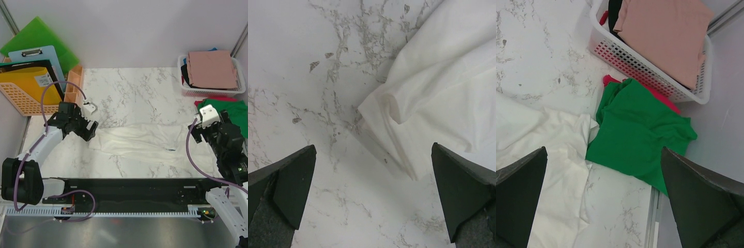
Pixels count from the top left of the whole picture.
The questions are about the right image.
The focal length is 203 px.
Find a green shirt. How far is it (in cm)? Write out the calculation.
Position in the image: (640, 132)
Endpoints: (623, 173), (656, 98)
Span in pixels = sqrt((656 - 623)^2 + (173 - 98)^2) = 82 px
Real span ≈ 18.0 cm
Depth = focal length * real span / span in pixels = 203 * 18.0 / 82 = 44.6 cm
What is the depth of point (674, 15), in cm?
50.2
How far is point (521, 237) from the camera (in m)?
0.104
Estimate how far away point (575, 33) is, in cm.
49.0
